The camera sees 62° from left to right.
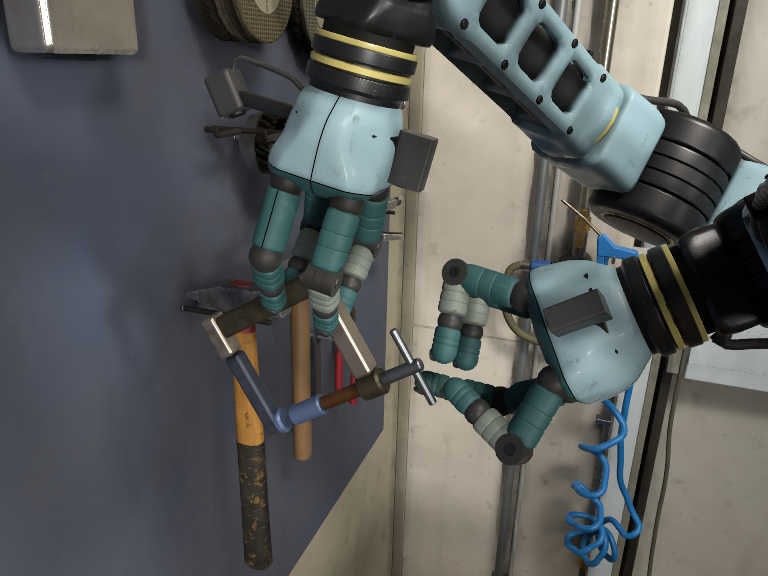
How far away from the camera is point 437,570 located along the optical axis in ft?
5.53

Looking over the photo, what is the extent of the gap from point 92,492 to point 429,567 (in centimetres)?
132.8

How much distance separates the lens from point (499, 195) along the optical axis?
4.314 ft

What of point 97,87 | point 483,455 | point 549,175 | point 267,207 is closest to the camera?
point 267,207

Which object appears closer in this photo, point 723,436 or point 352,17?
point 352,17

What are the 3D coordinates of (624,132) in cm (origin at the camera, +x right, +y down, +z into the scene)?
(17.1, -11.1, 45.1)

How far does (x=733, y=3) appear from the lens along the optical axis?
1.21 meters

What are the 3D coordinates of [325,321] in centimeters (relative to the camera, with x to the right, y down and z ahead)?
(-3.6, 2.0, 38.8)

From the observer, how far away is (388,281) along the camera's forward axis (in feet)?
4.41

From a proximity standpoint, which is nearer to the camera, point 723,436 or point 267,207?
point 267,207

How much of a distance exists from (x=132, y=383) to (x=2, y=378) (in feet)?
0.46

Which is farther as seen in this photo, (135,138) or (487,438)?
(135,138)

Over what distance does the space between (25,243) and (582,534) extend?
1389 millimetres

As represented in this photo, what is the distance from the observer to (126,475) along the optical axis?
1.935 feet

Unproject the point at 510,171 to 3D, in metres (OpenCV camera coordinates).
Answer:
(0.258, -0.237, 1.292)

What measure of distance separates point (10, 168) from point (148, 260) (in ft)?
0.53

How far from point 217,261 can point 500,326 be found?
85.2 centimetres

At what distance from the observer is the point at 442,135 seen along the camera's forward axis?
131.5cm

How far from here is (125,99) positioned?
20.60 inches

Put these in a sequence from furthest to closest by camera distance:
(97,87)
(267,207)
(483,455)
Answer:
(483,455), (97,87), (267,207)

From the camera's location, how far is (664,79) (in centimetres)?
129.8

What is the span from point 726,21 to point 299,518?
3.974 feet

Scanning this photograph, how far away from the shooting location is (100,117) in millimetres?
500
